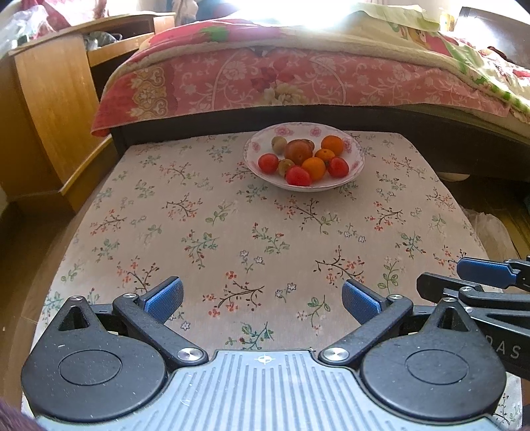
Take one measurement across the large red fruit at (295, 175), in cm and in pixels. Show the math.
Real span ≈ 3.2 cm
Endpoints: (285, 175), (310, 176)
Apparent span = √((310 − 285)² + (176 − 175)²) = 25 px
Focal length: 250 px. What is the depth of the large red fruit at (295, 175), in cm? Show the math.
Depth = focal length × real span ÷ apparent span = 250 × 3.2 ÷ 25 = 32.0 cm
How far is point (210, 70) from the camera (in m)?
0.383
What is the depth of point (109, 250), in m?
0.275
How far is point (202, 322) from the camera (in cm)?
21.8
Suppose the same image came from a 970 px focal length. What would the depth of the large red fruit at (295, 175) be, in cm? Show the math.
Depth = focal length × real span ÷ apparent span = 970 × 3.2 ÷ 25 = 124.2 cm
